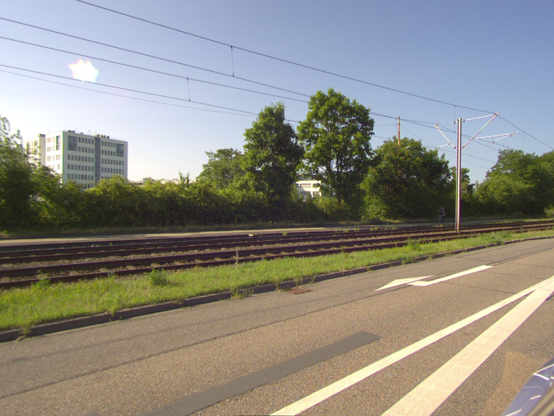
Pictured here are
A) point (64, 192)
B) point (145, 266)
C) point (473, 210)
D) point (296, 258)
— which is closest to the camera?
point (145, 266)

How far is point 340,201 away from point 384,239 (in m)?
16.2

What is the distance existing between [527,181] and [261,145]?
55.2m

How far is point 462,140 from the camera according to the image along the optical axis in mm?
23105

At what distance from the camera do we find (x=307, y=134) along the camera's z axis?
3139cm

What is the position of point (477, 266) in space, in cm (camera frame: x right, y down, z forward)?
(523, 147, 913)

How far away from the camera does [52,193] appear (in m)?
18.3

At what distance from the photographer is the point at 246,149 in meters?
26.0

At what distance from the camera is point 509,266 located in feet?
30.0

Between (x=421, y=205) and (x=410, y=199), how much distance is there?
7.36 feet

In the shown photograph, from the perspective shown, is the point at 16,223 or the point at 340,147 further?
the point at 340,147

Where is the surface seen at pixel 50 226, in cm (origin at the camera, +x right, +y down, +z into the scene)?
(-1191, 95, 1778)

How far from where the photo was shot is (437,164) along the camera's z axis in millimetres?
39746

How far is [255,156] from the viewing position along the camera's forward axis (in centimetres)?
2538

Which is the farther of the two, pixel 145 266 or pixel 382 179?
pixel 382 179

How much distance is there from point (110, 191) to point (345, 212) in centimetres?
1996

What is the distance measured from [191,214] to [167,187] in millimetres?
2301

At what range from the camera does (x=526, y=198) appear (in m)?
60.2

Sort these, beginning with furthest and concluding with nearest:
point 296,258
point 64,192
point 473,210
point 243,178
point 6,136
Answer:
point 473,210 > point 243,178 > point 64,192 > point 6,136 > point 296,258

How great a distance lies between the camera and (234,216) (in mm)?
24259

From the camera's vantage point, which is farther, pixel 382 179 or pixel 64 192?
pixel 382 179

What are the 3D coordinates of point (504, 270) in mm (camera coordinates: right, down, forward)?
(5482, 1460, 8447)

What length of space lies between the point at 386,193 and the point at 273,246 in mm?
28559
